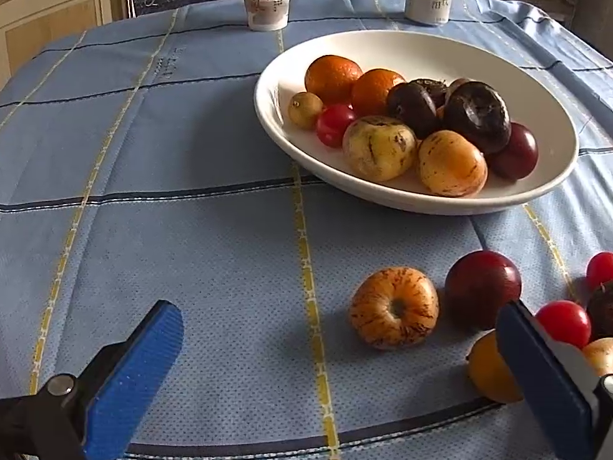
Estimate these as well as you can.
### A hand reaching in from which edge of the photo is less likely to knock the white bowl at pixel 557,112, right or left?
left

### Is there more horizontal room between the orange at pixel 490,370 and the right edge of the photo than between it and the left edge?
no

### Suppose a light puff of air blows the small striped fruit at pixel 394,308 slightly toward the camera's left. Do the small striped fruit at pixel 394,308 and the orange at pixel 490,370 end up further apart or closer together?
further apart

